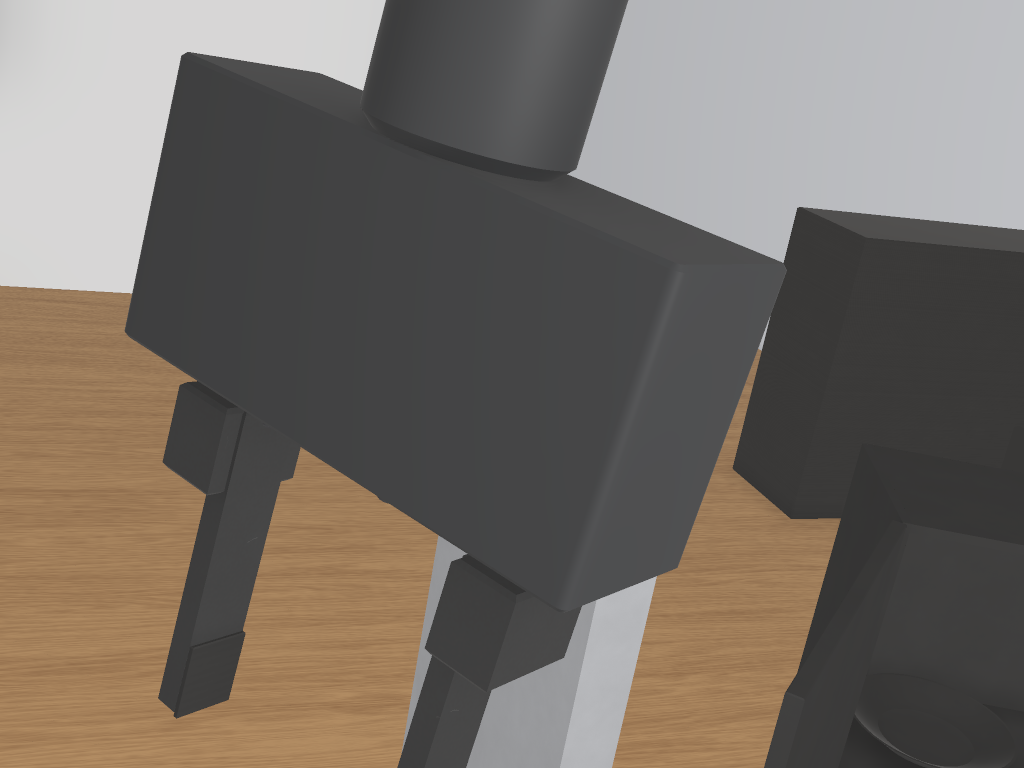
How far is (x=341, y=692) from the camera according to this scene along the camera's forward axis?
227.0cm

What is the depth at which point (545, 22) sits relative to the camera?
0.22 meters

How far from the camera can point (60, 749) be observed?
6.551 ft

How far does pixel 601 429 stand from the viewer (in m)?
0.21

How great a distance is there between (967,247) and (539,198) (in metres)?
3.22

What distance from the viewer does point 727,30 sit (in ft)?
15.72

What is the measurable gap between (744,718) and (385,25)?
2.33 meters

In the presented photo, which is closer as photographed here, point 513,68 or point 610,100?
point 513,68

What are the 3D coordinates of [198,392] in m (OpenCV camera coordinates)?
(-0.069, 0.002, 0.284)

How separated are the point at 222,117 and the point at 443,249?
6.4 cm

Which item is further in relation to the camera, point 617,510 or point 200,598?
point 200,598

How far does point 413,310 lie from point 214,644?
0.12 m

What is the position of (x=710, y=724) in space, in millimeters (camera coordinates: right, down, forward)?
(367, 630, 2376)

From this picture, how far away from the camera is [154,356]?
3667 millimetres

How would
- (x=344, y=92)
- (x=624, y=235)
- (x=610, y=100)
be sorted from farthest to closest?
1. (x=610, y=100)
2. (x=344, y=92)
3. (x=624, y=235)

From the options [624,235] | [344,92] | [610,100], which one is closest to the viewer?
[624,235]

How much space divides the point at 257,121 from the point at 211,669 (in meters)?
0.13

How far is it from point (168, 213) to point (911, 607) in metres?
1.30

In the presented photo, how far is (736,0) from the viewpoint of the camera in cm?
474.8

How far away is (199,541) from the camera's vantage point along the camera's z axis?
29.4 cm

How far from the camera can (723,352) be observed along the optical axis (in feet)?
0.74

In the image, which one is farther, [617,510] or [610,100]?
[610,100]

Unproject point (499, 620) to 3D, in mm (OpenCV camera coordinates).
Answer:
(-2, 44, 238)
